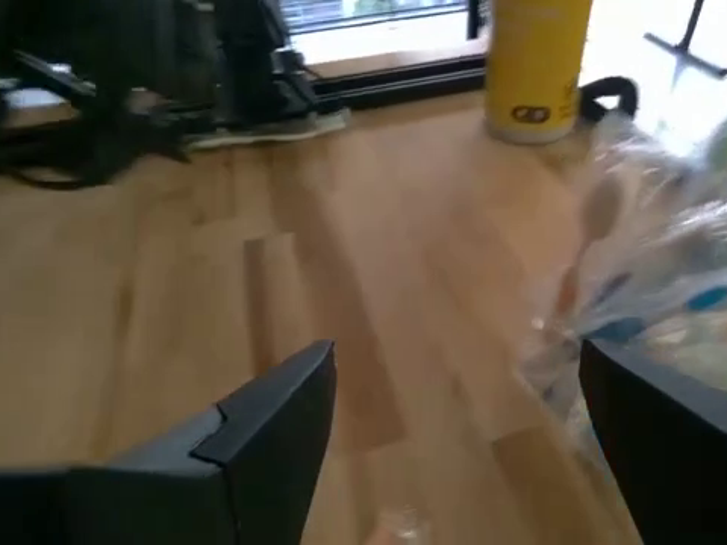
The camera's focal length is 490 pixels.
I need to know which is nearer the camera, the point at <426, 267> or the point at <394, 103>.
The point at <426, 267>
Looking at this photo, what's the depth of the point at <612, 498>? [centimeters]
25.2 centimetres
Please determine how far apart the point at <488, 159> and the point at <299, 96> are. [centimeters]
24.4 centimetres
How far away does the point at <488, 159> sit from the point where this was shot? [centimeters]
51.2 centimetres
